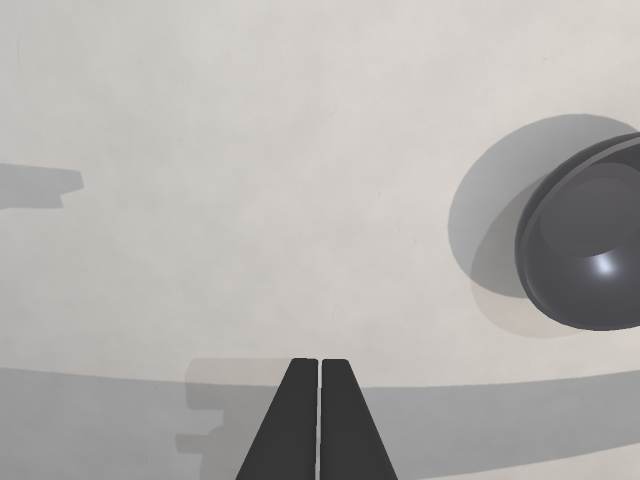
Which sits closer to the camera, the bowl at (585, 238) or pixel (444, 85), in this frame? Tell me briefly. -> Pixel (444, 85) is in front.
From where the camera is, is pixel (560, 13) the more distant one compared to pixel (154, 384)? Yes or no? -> No
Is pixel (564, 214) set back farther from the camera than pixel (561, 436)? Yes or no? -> No
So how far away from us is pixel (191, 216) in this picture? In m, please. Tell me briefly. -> Around 0.249 meters.
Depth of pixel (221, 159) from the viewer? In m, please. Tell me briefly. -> Looks like 0.232 meters.
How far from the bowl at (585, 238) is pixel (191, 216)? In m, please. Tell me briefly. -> About 0.229 meters, straight-line.
